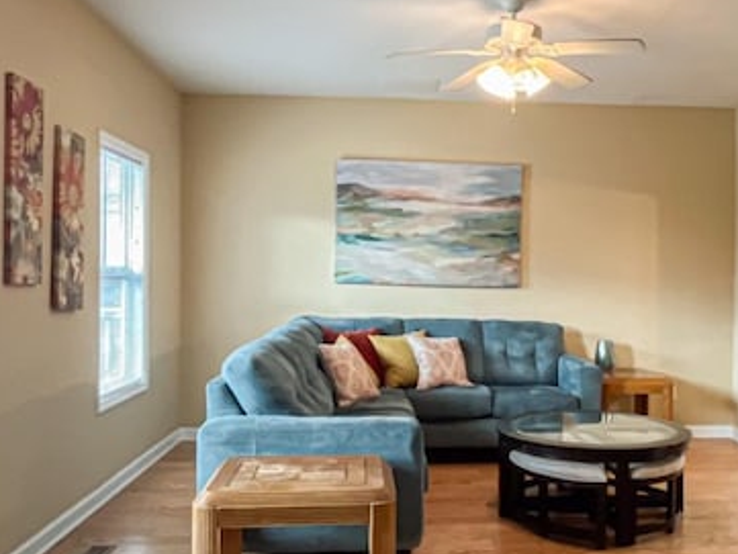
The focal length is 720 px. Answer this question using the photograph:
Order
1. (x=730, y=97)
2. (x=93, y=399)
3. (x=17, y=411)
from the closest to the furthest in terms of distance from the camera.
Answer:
(x=17, y=411)
(x=93, y=399)
(x=730, y=97)

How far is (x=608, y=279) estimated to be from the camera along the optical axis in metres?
5.63

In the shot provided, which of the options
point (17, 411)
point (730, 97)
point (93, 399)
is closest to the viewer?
point (17, 411)

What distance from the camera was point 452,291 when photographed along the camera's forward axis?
5665 millimetres

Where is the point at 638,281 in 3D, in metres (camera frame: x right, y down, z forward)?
(2.16, 0.03, 5.62)

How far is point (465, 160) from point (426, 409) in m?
2.02

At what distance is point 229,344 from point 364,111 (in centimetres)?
209

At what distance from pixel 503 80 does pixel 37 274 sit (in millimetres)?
2279

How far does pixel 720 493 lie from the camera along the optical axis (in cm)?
407

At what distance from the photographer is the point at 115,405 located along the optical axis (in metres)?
4.33

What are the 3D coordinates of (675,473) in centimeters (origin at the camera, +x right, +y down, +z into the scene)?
(152, 97, 345)

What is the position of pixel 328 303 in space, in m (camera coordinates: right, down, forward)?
(-0.31, 0.21, 5.71)

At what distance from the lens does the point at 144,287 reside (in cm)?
488

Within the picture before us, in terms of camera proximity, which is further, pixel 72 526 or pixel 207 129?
pixel 207 129

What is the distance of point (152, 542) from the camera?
351cm

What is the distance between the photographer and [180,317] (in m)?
5.71

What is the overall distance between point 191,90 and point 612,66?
311cm

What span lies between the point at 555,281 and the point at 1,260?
12.9 feet

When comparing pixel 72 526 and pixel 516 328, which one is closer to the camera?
pixel 72 526

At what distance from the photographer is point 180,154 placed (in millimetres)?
5717

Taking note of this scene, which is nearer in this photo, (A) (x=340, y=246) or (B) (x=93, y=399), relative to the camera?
(B) (x=93, y=399)

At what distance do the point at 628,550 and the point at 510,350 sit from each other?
2220mm

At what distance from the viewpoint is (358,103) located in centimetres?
570
